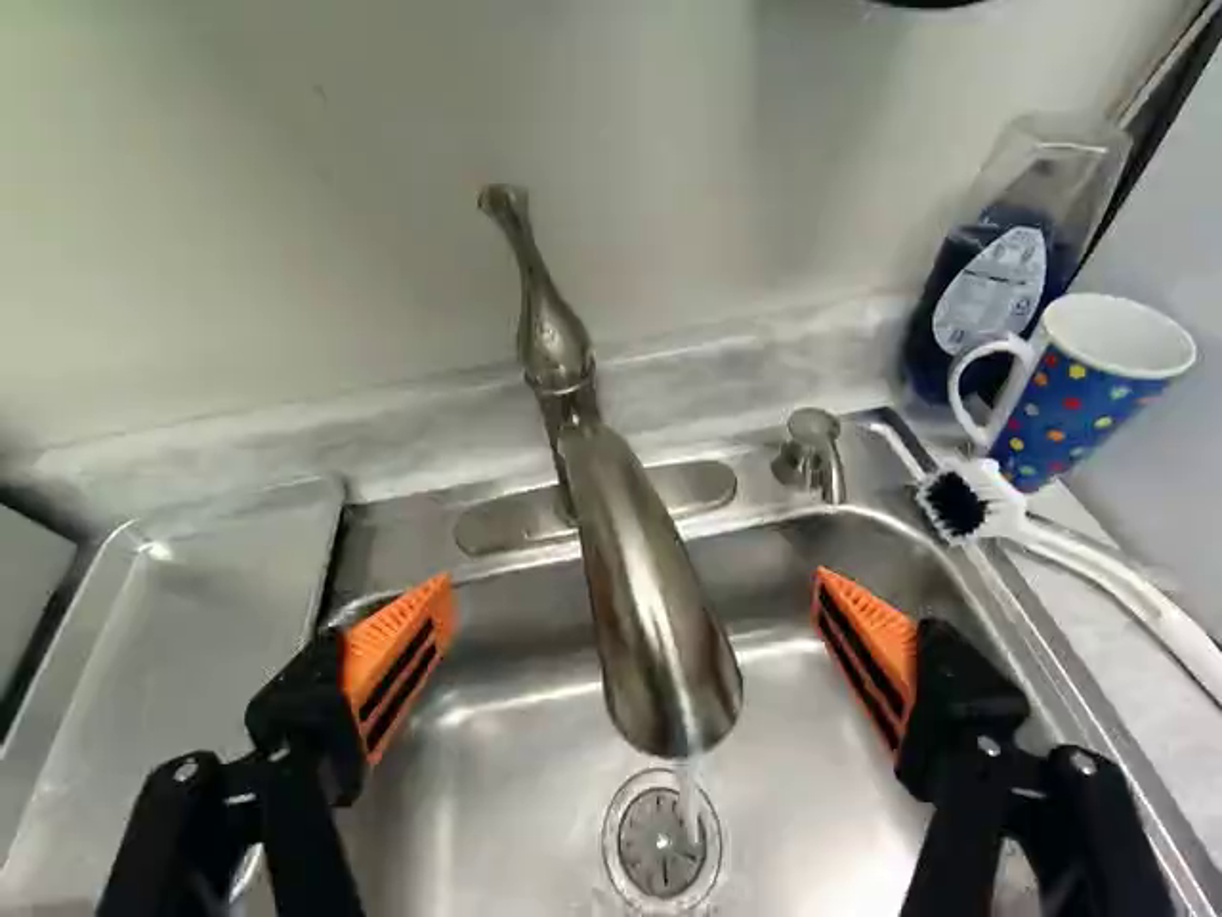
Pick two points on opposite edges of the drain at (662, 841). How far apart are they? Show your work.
Physical size: about 11.5 cm
Edge pixels: (602, 841), (720, 841)
Size in pixels = 720 - 602 = 118 px
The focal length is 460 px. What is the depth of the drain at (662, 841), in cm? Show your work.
Distance from the camera = focal length * physical size / size in pixels = 460 * 11.5 / 118 = 44.8 cm
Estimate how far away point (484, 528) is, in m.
0.42
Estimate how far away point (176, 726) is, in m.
0.33
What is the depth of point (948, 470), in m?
0.35
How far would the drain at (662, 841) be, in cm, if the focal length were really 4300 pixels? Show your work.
Distance from the camera = focal length * physical size / size in pixels = 4300 * 11.5 / 118 = 419.1 cm
